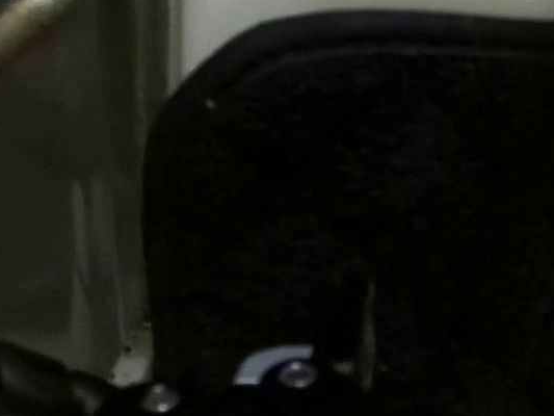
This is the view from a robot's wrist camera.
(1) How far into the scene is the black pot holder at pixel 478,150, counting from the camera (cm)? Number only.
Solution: 14.4
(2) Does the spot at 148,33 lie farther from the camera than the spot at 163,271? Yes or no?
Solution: No.
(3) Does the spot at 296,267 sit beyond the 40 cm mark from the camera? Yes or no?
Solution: No.
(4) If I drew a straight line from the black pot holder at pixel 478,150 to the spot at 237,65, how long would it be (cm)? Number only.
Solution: 4.8
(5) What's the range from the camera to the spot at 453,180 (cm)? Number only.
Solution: 14.9
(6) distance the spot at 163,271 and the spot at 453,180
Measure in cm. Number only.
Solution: 6.6
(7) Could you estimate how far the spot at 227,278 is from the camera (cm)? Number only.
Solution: 17.2
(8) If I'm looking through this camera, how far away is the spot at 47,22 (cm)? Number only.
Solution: 11.8
